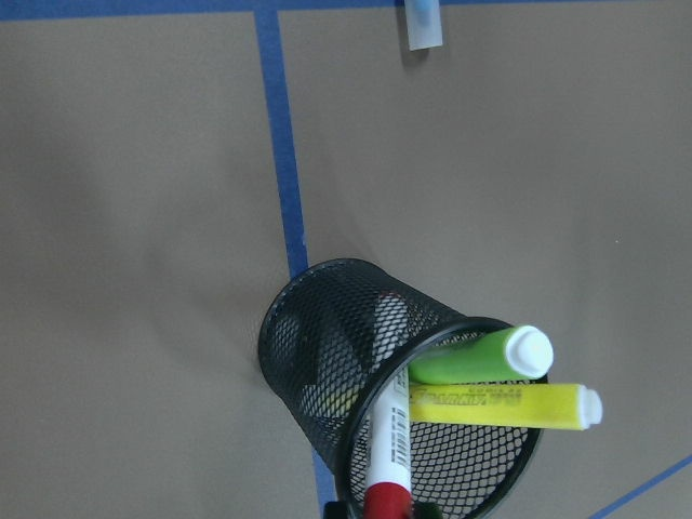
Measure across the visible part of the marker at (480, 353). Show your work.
Real size ≈ 1.4 cm
Opposite edges: (479, 337), (482, 380)
Size in the image = √((482 - 479)² + (380 - 337)²) = 43 px
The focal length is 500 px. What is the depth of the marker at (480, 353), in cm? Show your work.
Distance from the camera = focal length × real size / size in the image = 500 × 1.4 / 43 = 16.3 cm
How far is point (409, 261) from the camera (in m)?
0.266
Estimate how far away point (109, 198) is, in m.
0.194
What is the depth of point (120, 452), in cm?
22.2
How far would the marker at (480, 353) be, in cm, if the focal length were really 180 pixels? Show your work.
Distance from the camera = focal length × real size / size in the image = 180 × 1.4 / 43 = 5.9 cm
